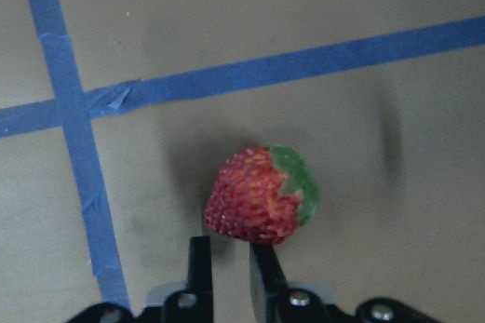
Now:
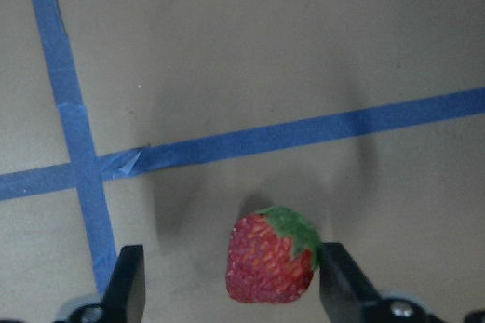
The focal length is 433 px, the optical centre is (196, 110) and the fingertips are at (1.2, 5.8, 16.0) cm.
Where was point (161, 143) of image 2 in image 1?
[153, 77]
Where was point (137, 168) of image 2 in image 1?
[127, 104]
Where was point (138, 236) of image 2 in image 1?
[129, 178]
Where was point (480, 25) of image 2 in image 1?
out of view
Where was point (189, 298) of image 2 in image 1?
[186, 245]
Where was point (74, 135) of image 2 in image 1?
[58, 69]
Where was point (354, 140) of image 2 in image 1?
[361, 71]
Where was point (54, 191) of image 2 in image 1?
[38, 130]
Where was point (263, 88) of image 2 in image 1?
[263, 15]
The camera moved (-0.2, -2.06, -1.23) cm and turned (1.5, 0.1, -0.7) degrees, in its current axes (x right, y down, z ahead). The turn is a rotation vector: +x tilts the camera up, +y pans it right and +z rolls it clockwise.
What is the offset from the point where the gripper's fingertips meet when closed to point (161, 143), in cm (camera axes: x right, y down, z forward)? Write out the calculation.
Match in image 1: (153, 77)
Lens distortion: small
Corrected for the turn = (153, 77) rotated by (-1.5, -0.1, 0.7) degrees = (153, 88)
Disparity in y = 88 - 143 = -55 px
Pixels from centre = 88 - 110 = -22 px
Depth = (focal length * move down - pixels from centre * move ahead) / disparity = (433 * (-2.06) - (-22) * (-1.23)) / (-55) = (-891.98 - 27.06) / (-55) = -919.04 / (-55) = 16.7 cm
Right of the camera = (x - centre x) * depth / focal length = (161 - 196) * 16.7 / 433 = -1.3 cm
Down from the camera = (y - centre y) * depth / focal length = (143 - 110) * 16.7 / 433 = 1.3 cm
Offset = (right, down, depth) - fingertips = (-1.3, 1.3, 16.7) - (1.2, 5.8, 16.0) = (-2.5, -4.5, 0.7) cm
If I closed now, would that point be between the fingertips? no
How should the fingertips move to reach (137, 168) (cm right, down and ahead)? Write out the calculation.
Match in image 1: (127, 104)
Lens distortion: small
Corrected for the turn = (127, 104) rotated by (-1.5, -0.1, 0.7) degrees = (126, 114)
Disparity in y = 114 - 168 = -54 px
Pixels from centre = 114 - 110 = 4 px
Depth = (focal length * move down - pixels from centre * move ahead) / disparity = (433 * (-2.06) - 4 * (-1.23)) / (-54) = (-891.98 - (-4.92)) / (-54) = -887.06 / (-54) = 16.4 cm
Right of the camera = (x - centre x) * depth / focal length = (137 - 196) * 16.4 / 433 = -2.2 cm
Down from the camera = (y - centre y) * depth / focal length = (168 - 110) * 16.4 / 433 = 2.2 cm
Offset = (right, down, depth) - fingertips = (-2.2, 2.2, 16.4) - (1.2, 5.8, 16.0) = (-3.4, -3.6, 0.4) cm
If I closed now, would that point be between the fingertips? no
